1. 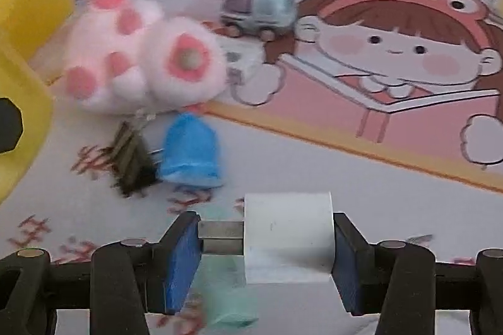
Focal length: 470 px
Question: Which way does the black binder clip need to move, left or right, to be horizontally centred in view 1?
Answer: right

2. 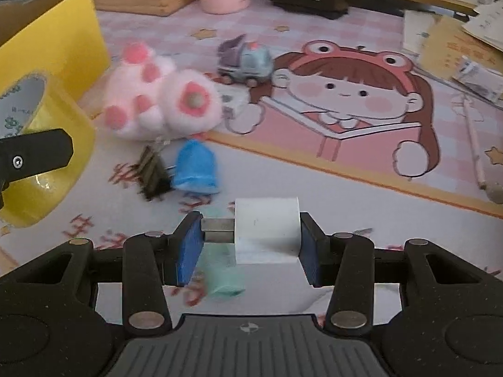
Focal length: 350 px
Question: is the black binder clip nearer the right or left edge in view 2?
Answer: left

